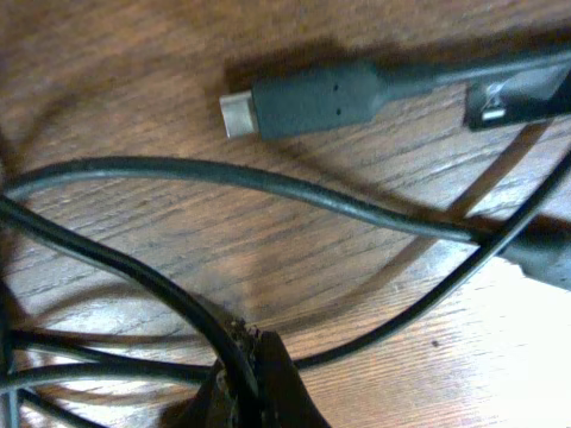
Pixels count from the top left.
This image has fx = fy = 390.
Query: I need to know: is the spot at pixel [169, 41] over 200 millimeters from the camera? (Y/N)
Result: N.
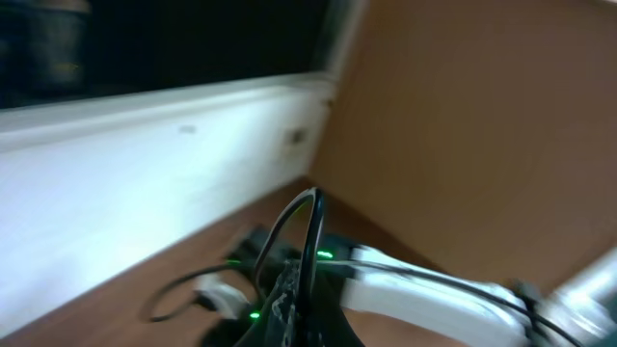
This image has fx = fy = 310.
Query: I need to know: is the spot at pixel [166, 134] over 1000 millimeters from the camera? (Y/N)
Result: N.
